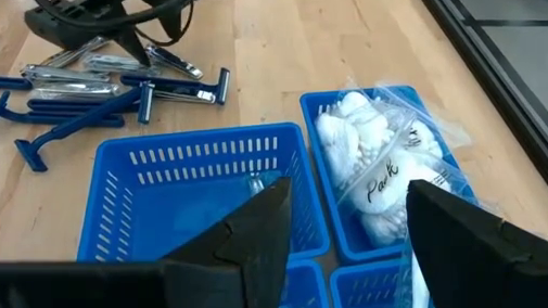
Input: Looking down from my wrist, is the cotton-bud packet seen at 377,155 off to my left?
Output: Nope.
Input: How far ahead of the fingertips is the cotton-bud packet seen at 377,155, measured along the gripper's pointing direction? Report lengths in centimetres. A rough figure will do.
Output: 15 cm.
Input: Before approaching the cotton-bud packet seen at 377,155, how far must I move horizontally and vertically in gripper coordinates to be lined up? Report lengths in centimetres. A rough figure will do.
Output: Right 4 cm, down 6 cm.
